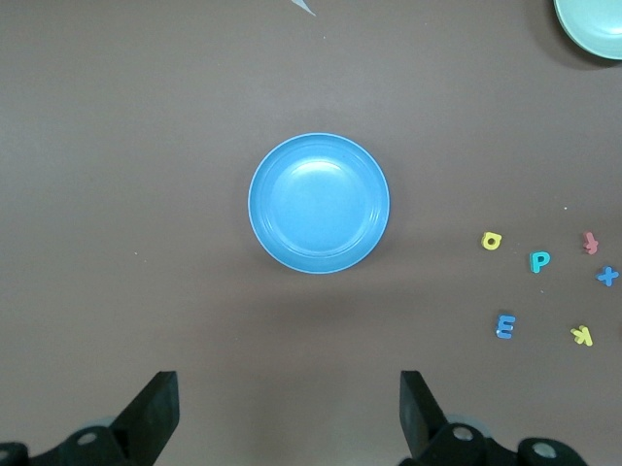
Camera-to-surface at column 156, row 331 range, in cm?
59.1 cm
Camera-to-surface at column 548, row 262 range, in cm?
55.9 cm
Camera-to-surface at column 354, row 308 range, in cm?
57.8 cm
Camera-to-surface at column 362, row 310 range, in cm?
57.8 cm
